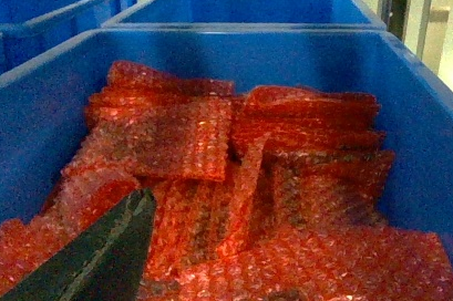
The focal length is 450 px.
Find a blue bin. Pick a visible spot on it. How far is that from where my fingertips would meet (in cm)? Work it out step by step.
Where the fingertips would meet: pixel (329, 208), depth ≈ 10.1 cm
Blue bin: pixel (210, 3), depth ≈ 95.3 cm
Ahead = object depth − fingertip depth = 95.3 − 10.1 = 85.2 cm
Right of the fingertips ≈ -17.9 cm
Down from the fingertips ≈ -24.5 cm
Total distance = √(ahead² + right² + down²) = √(85.2² + (-17.9)² + (-24.5)²) = 90.4 cm
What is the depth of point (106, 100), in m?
0.450
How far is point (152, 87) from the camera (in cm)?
47.0
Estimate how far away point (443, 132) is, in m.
0.295
